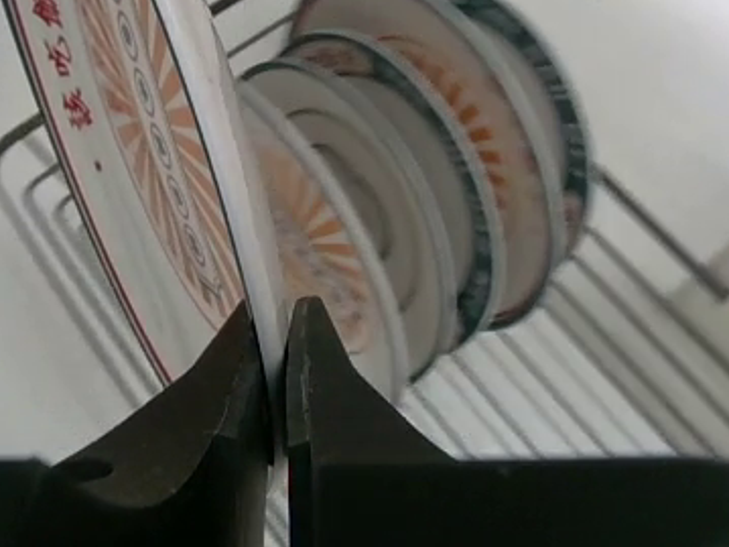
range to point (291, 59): 37.0 centimetres
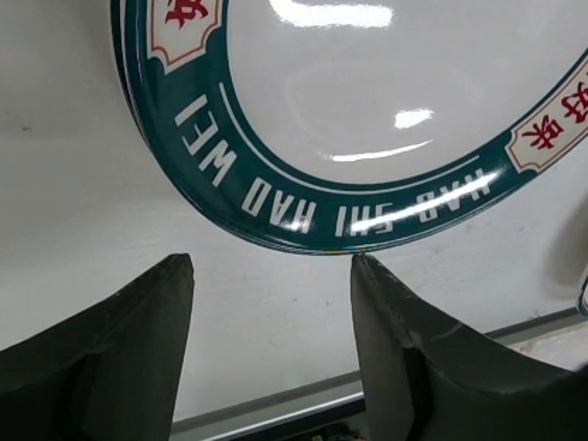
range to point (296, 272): 25.1 centimetres
